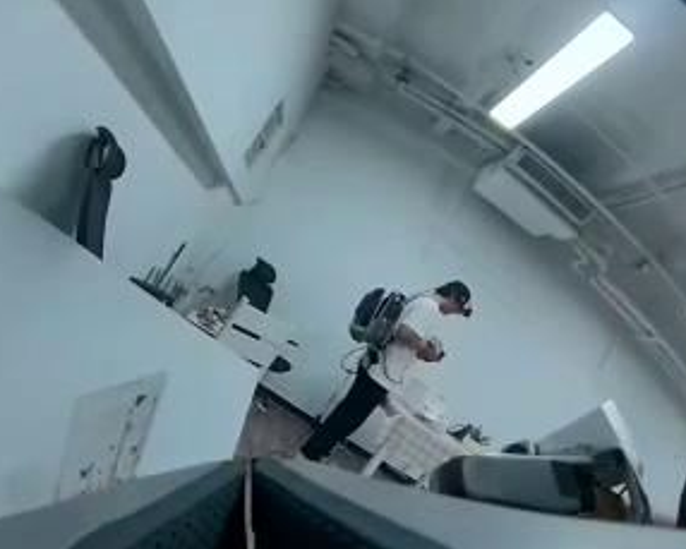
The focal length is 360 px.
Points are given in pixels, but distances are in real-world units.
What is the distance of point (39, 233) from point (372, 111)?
308.5 centimetres

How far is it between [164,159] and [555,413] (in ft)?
13.29

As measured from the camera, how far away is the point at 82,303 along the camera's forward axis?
0.54m

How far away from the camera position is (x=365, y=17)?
7.444ft

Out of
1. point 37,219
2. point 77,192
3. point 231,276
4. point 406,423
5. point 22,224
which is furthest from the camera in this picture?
point 231,276

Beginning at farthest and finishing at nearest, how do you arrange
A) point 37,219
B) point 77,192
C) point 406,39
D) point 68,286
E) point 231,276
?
point 231,276, point 406,39, point 77,192, point 37,219, point 68,286

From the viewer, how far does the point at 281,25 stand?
166.6 centimetres

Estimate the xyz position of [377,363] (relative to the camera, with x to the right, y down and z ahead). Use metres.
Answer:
(0.234, 0.566, 2.327)

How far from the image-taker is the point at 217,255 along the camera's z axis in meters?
2.97

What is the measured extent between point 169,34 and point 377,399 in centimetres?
225.2

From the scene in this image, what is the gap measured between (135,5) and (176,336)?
0.96m

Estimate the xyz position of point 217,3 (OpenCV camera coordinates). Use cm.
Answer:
(-39.6, -99.0, 108.7)

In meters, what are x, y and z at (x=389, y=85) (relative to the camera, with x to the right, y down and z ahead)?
(0.439, -1.579, 2.940)

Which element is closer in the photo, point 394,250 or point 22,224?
point 22,224

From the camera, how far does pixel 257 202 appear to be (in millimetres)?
3061

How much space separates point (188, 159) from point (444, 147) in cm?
237.4

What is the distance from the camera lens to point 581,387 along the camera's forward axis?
350.1 centimetres

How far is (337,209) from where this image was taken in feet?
10.39

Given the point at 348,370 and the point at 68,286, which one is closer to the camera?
the point at 68,286

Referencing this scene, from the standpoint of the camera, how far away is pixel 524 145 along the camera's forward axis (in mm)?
2686

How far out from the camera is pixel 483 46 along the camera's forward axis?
7.433ft

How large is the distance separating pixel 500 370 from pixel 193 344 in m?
3.24

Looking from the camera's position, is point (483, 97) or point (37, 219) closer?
point (37, 219)
